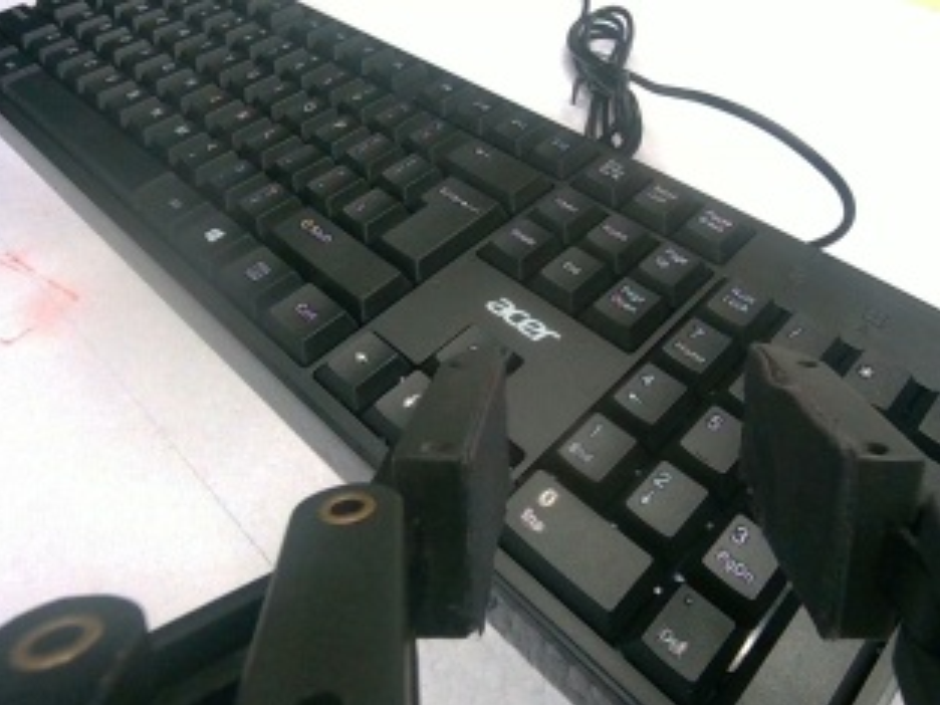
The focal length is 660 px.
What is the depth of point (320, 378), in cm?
16.3
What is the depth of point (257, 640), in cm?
5.3
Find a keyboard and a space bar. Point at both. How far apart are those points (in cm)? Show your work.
Keyboard: pixel (393, 224), depth ≈ 19.7 cm
Space bar: pixel (82, 131), depth ≈ 23.4 cm
Offset across the image ≈ 12.9 cm
Depth offset = 23.4 - 19.7 = 3.7 cm
Distance = √(offset across the image² + depth offset²) = √(12.9² + 3.7²) = 13.4 cm
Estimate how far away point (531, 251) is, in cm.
18.3
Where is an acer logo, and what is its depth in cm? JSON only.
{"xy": [501, 308], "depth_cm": 17.6}
